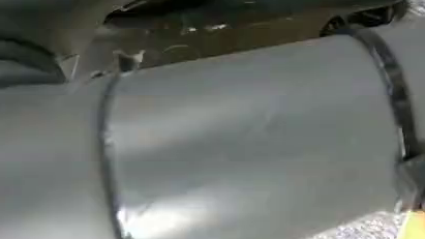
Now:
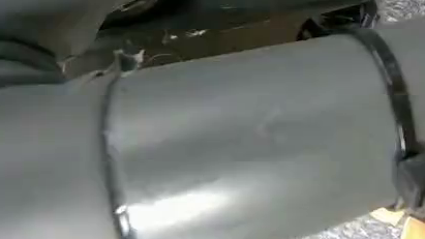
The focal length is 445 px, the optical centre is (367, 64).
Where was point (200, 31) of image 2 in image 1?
[220, 25]
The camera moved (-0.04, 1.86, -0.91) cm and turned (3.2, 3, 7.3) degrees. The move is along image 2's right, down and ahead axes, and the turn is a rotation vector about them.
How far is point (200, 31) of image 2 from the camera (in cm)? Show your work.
In image 1: (220, 25)
Lens distortion: small
With the camera's turn undone = (220, 25) rotated by (-3.2, -3, -7.3) degrees = (192, 70)
Parallax in y = 70 − 31 = 39 px
Pixels from centre = 70 − 64 = 6 px
Depth = (focal length × move down − pixels from centre × move ahead) / parallax = (445 × 1.86 − 6 × (-0.91)) / 39 = (827.7 − (-5.46)) / 39 = 833.16 / 39 = 21.4 cm
